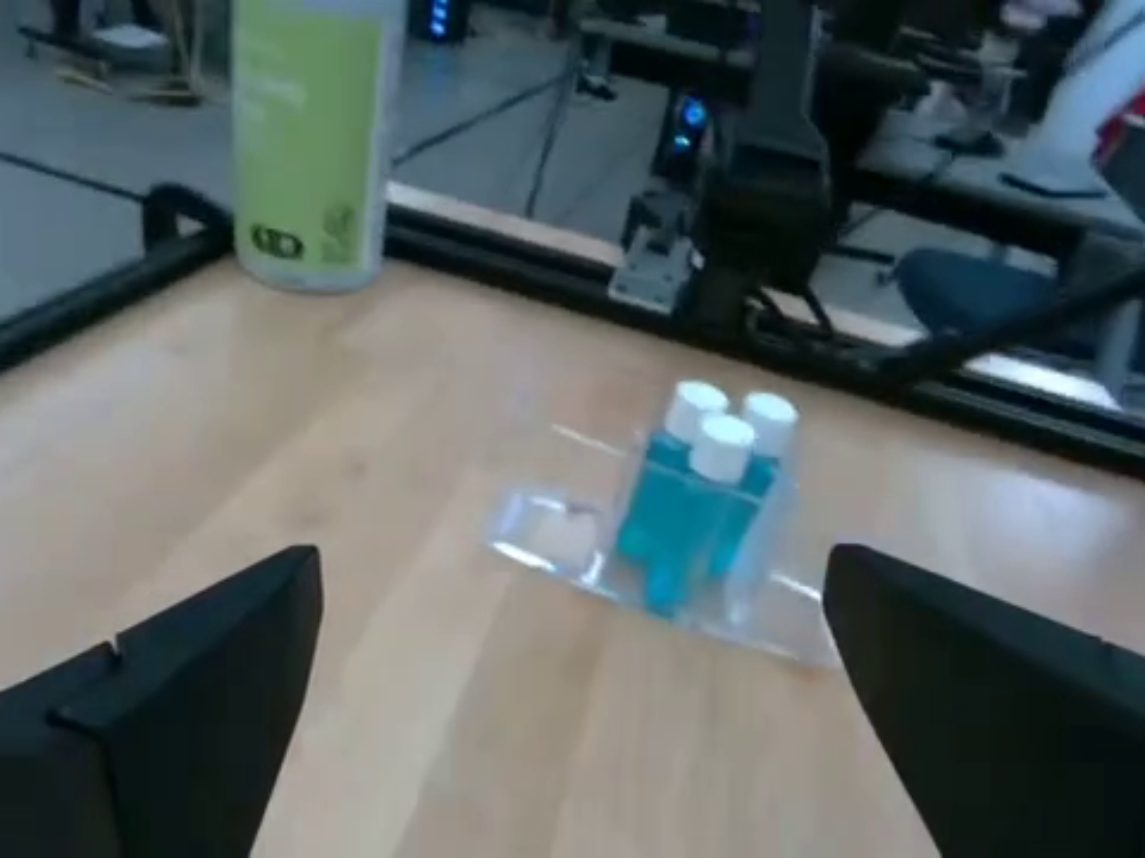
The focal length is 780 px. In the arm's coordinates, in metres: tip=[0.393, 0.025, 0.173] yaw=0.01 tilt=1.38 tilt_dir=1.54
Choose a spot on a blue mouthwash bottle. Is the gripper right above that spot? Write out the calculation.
Blue mouthwash bottle: at (771, 415)
Where the gripper would land: below the image
Error right in the image ≈ 0.120 m
Error up in the image ≈ 0.202 m
Image right, in the arm's axes = (cos(yaw), sin(yaw)) = (cos(0.01), sin(0.01)) = (1.000, 0.010)
Image up, in the arm's axes = (-sin(yaw), cos(yaw)) = (-0.010, 1.000)
Move = error right · image right + error up · image up = 0.120 · (1.000, 0.010) + 0.202 · (-0.010, 1.000) = (0.118, 0.203) m
Target = tip + move = (0.393, 0.025) + (0.118, 0.203) = (0.511, 0.228) m
Length of the move = √(0.118² + 0.203²) = 0.235 m
Lined up (within 0.02 m)? 0.235 ≥ 0.02, so no
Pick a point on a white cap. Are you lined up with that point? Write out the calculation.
White cap: at (723, 444)
Where the gripper would land: below the image
Error right in the image ≈ 0.094 m
Error up in the image ≈ 0.178 m
Image right, in the arm's axes = (cos(yaw), sin(yaw)) = (cos(0.01), sin(0.01)) = (1.000, 0.010)
Image up, in the arm's axes = (-sin(yaw), cos(yaw)) = (-0.010, 1.000)
Move = error right · image right + error up · image up = 0.094 · (1.000, 0.010) + 0.178 · (-0.010, 1.000) = (0.092, 0.179) m
Target = tip + move = (0.393, 0.025) + (0.092, 0.179) = (0.485, 0.204) m
Length of the move = √(0.092² + 0.179²) = 0.201 m
Lined up (within 0.02 m)? 0.201 ≥ 0.02, so no
